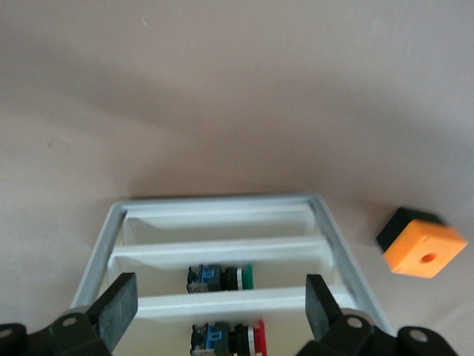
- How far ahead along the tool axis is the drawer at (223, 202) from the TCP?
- 228 millimeters from the fingertips.
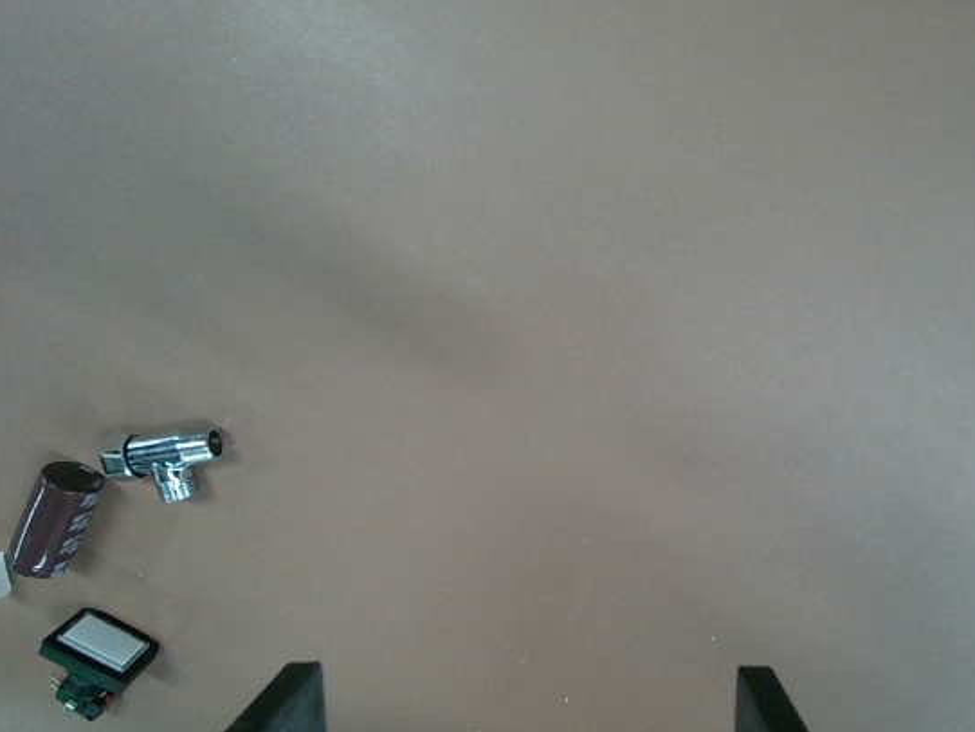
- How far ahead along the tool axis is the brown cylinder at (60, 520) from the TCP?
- 211 millimeters from the fingertips.
